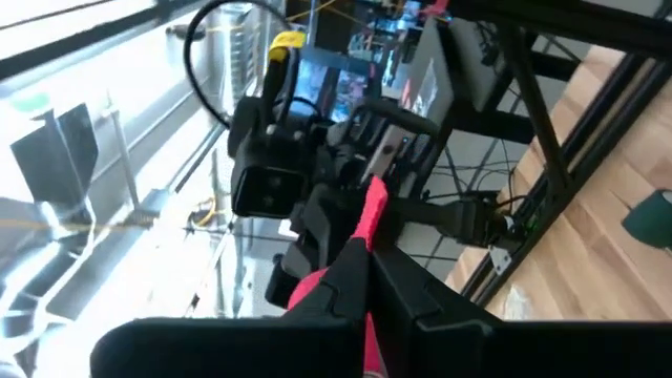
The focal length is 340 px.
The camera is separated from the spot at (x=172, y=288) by 3.7 m.
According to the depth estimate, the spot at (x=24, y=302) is 1.9 m from the camera.
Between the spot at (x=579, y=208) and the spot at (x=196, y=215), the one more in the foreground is the spot at (x=579, y=208).
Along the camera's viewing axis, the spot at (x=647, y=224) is 0.4 m out.
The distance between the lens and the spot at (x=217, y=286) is 4.1 m.
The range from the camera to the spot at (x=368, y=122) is 0.2 m.
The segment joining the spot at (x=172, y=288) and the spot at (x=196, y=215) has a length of 0.8 m.
